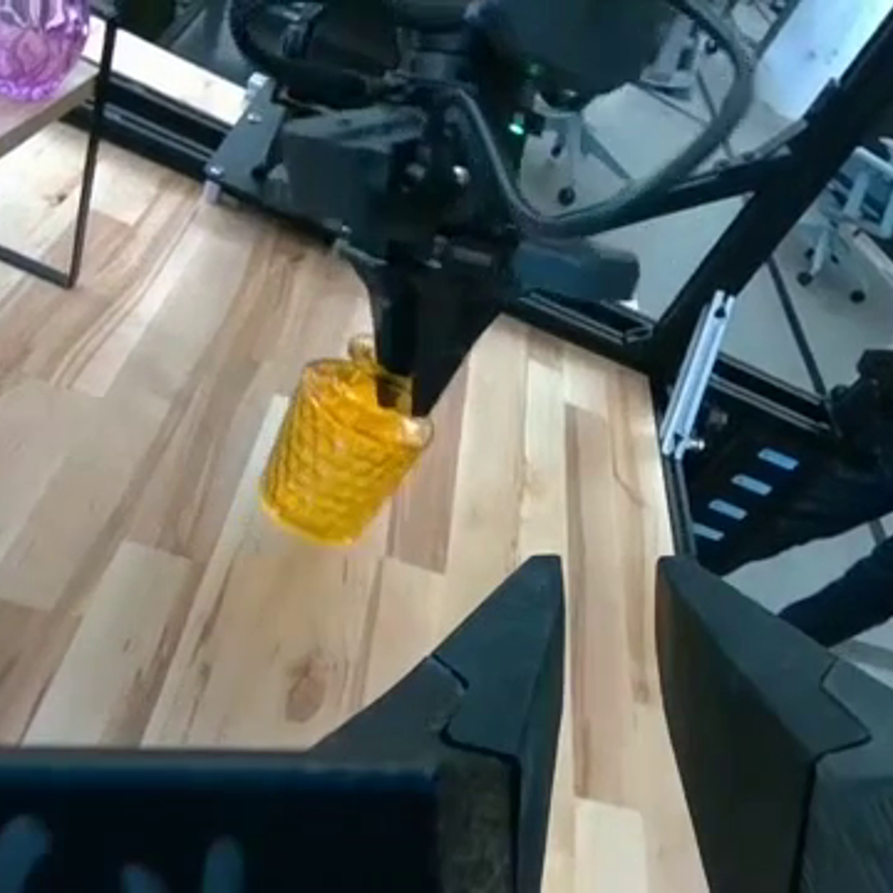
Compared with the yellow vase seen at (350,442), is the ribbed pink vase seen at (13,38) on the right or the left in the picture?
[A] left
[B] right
[A] left
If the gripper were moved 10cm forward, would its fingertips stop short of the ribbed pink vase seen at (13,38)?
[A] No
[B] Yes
[B] Yes
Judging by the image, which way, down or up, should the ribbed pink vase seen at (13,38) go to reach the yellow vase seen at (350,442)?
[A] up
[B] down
[B] down
